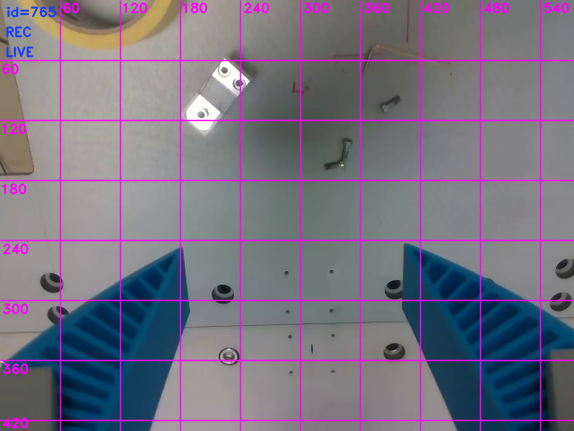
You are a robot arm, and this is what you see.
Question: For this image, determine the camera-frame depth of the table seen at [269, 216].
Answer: 32 cm.

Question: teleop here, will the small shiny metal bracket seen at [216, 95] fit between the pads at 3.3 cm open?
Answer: Yes.

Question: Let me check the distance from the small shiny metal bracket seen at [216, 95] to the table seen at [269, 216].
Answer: 8 cm.

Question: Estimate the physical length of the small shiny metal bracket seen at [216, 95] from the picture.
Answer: 4 cm.

